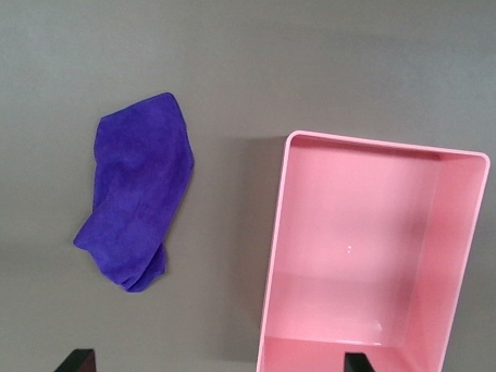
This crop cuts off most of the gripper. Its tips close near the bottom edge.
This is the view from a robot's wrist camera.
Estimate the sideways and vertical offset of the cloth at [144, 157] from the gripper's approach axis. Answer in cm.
It's 13.1 centimetres to the left and 8.0 centimetres up in the gripper's frame.
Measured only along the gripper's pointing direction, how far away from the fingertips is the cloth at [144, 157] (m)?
That'd be 0.418 metres.
